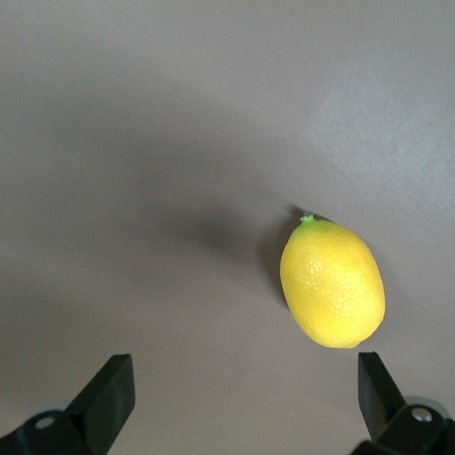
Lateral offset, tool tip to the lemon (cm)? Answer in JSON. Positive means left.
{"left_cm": -4.8}
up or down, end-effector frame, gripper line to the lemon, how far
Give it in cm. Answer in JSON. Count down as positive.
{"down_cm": -1.4}
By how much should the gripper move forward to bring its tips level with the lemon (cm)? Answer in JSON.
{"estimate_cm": 6.5}
